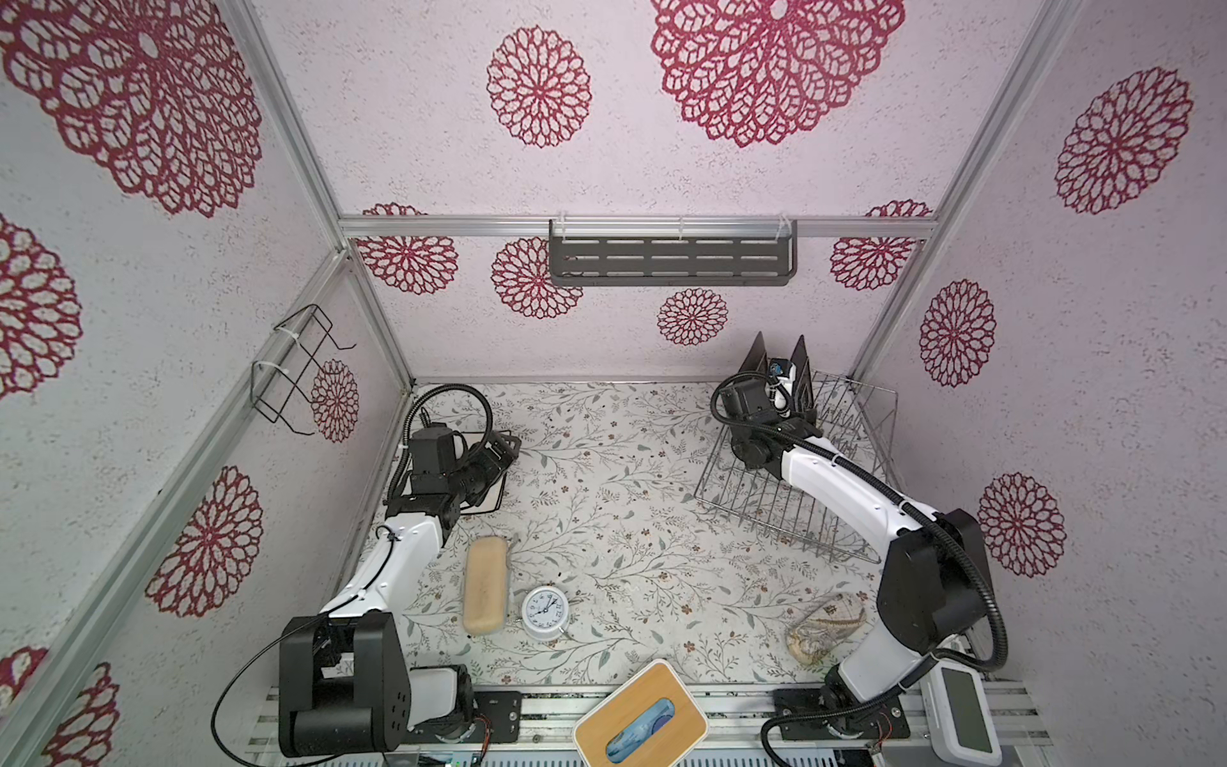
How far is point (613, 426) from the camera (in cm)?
114.8
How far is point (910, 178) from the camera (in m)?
0.896
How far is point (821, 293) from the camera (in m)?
1.098
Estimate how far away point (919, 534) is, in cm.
48.6
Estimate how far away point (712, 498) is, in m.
1.016
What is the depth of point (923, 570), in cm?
45.6
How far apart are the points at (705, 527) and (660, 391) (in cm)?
39.0
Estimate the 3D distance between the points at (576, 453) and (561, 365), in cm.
27.9
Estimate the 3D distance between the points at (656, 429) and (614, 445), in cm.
11.3
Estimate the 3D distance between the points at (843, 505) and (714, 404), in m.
0.268
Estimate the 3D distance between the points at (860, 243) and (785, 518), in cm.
59.9
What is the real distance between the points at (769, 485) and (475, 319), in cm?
77.5
